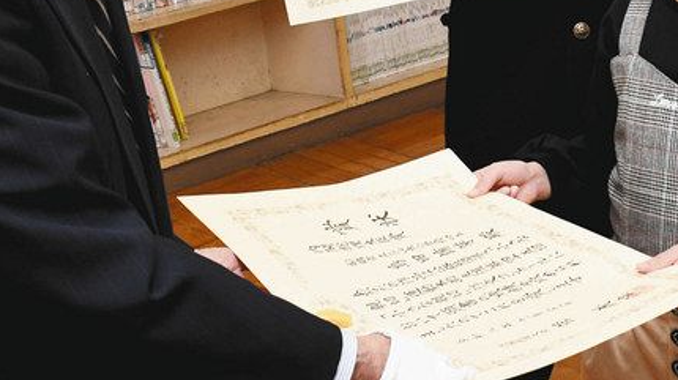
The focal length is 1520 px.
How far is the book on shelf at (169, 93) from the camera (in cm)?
414.8
